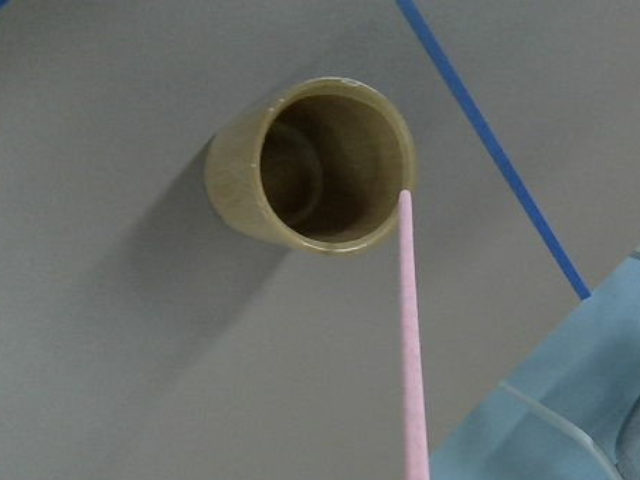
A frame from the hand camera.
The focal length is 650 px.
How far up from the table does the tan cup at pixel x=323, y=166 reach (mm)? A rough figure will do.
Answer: 128 millimeters
